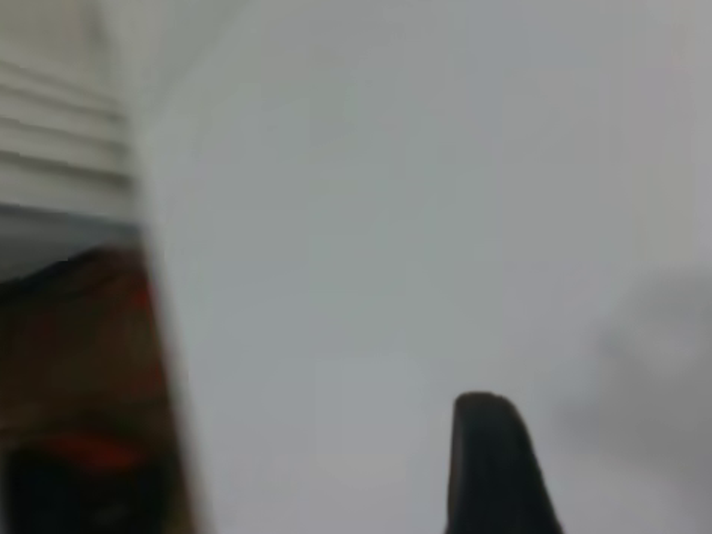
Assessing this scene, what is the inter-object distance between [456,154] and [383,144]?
53 mm

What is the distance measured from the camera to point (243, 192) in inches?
26.85

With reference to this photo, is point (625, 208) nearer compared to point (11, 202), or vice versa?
point (625, 208)

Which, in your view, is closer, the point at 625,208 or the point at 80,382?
the point at 625,208

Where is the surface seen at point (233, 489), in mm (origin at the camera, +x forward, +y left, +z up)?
(678, 90, -163)

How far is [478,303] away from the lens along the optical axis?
600 millimetres

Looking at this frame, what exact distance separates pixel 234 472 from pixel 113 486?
1310mm

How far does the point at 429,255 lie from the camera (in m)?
0.616

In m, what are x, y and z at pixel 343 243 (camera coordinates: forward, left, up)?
(0.644, 0.009, 0.016)

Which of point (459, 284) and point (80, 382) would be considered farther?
point (80, 382)

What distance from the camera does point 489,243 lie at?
59.8cm

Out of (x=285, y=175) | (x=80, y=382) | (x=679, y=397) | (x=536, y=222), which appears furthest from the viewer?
(x=80, y=382)

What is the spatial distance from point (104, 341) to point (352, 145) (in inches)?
56.74

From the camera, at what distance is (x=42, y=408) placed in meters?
2.030

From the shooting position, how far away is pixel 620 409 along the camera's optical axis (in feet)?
1.838

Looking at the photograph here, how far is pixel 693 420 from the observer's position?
21.36 inches

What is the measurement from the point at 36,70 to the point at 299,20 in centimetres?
21.3

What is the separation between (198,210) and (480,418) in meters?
0.601

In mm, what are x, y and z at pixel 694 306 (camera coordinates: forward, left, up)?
(544, -194, -23)

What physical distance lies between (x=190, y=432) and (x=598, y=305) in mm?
316

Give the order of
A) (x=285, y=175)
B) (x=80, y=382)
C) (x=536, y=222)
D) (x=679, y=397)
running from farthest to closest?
(x=80, y=382), (x=285, y=175), (x=536, y=222), (x=679, y=397)

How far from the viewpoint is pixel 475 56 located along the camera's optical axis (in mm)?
604

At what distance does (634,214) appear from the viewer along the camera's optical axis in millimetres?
559
